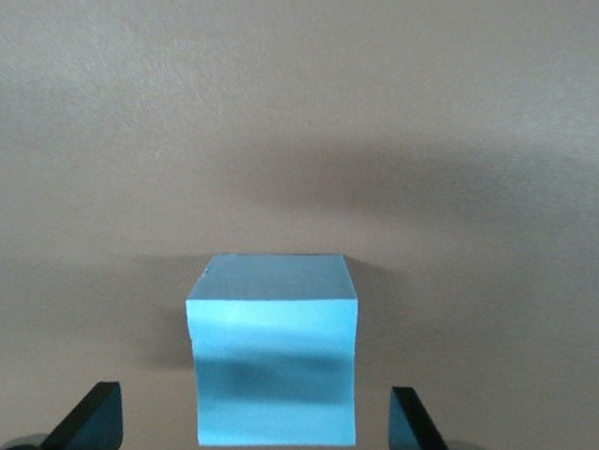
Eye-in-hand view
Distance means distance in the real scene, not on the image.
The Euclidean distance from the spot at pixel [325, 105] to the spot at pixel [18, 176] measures 136 millimetres.
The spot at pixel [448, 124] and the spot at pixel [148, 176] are 129 millimetres apart.
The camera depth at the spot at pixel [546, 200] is 201 millimetres.
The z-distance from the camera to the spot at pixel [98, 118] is 190 millimetres.
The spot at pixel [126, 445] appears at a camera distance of 223 millimetres.
